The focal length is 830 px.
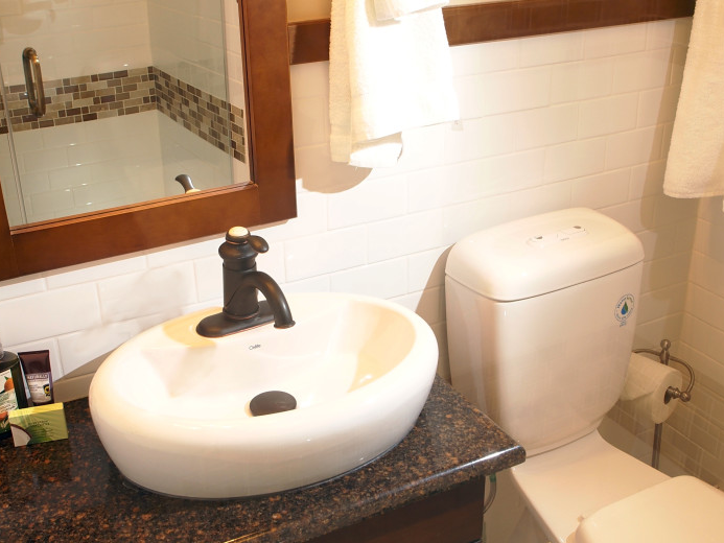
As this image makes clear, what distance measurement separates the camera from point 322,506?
1.16m

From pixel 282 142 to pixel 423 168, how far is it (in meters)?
0.34

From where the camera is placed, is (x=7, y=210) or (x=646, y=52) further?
(x=646, y=52)

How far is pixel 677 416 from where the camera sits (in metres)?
2.24

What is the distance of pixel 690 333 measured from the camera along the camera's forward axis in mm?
2196

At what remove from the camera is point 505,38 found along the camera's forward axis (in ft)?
5.40

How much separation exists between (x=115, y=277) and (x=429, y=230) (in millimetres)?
654

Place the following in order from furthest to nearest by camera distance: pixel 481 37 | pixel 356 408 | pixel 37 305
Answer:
pixel 481 37 > pixel 37 305 > pixel 356 408

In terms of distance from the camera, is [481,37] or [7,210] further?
[481,37]

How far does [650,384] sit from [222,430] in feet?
4.05

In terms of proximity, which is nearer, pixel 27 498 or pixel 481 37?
pixel 27 498

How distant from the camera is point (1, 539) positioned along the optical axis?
1.13 meters

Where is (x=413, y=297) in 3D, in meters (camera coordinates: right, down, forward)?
(0.11, 0.05, 1.77)

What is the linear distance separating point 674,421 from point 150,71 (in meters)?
1.66

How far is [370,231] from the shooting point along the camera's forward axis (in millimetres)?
1650

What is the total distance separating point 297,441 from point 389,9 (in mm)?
702

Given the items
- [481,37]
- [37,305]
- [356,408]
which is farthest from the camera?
[481,37]

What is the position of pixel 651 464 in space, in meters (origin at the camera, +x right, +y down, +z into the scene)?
(0.78, 0.52, 2.24)

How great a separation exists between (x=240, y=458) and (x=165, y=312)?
46 cm

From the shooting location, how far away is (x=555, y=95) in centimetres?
177

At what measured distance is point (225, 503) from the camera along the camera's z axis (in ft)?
3.86

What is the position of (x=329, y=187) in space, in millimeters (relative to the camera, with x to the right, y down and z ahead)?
(-62, -160, 1569)

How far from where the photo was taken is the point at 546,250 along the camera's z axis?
1.68 meters
